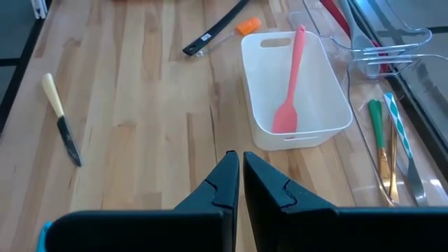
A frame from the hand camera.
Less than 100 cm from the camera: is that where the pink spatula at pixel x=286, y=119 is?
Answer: Yes
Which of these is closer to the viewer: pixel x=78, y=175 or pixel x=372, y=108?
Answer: Pixel x=78, y=175
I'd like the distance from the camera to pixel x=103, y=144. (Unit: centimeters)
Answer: 37.9 cm
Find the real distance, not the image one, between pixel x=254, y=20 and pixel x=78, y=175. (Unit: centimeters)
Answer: 47.1 cm
